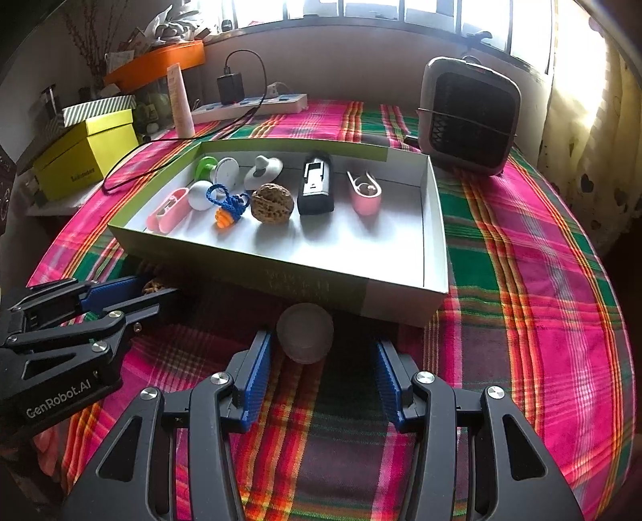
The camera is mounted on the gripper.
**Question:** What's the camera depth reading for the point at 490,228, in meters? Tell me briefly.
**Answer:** The point at 490,228 sits 0.178 m from the camera.

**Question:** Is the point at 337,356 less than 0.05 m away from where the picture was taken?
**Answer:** No.

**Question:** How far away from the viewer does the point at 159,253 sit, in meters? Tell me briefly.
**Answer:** Looking through the camera, the point at 159,253 is about 0.145 m away.

